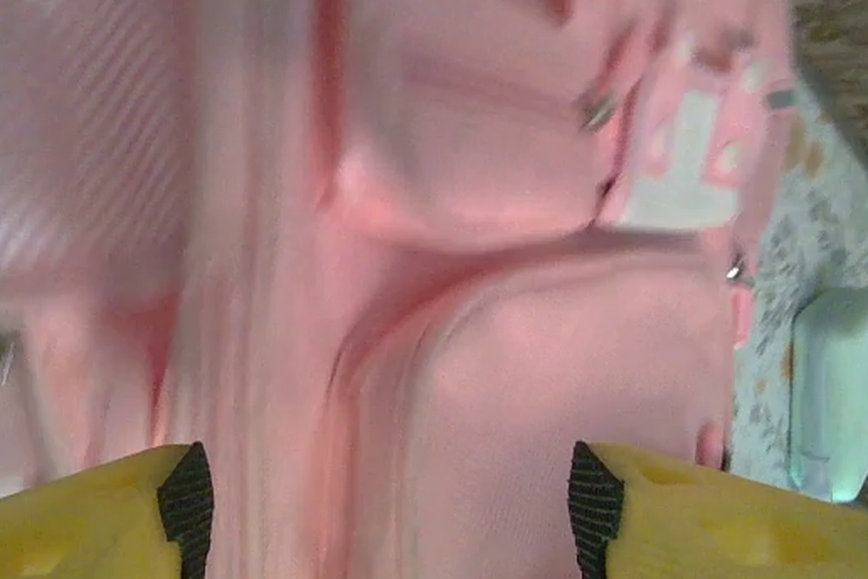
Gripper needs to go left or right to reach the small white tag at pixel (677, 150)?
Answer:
Hmm, right.
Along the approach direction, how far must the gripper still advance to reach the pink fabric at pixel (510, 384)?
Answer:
3.4 inches.
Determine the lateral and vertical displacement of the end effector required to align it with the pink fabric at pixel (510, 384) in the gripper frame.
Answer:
You'd move 1.4 inches to the right and 2.1 inches down.
